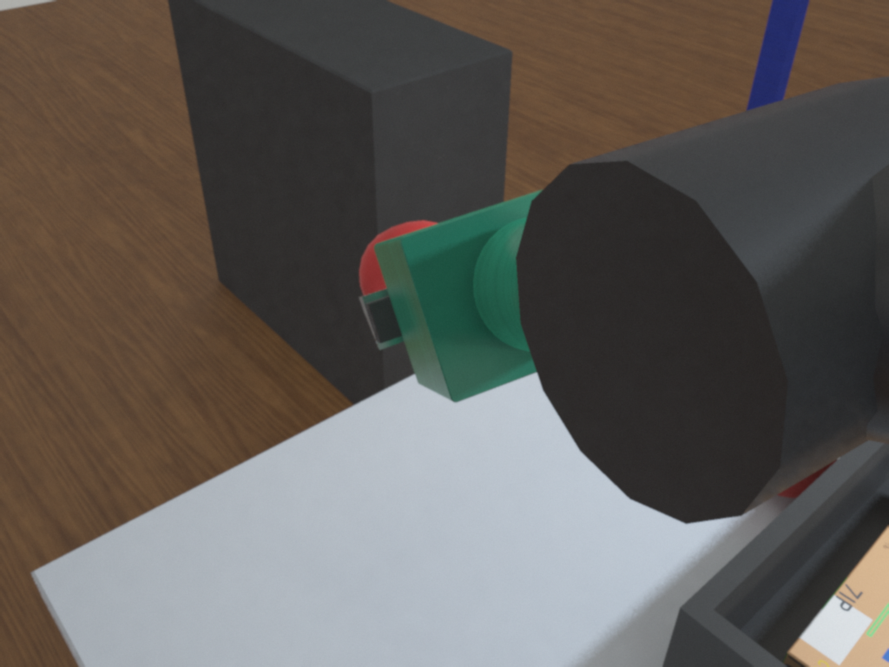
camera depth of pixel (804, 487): 2 ft
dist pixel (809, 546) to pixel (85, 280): 7 ft
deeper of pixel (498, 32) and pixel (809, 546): Pixel (498, 32)
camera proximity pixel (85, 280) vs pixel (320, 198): Pixel (320, 198)
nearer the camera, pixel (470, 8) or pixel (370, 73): Pixel (370, 73)
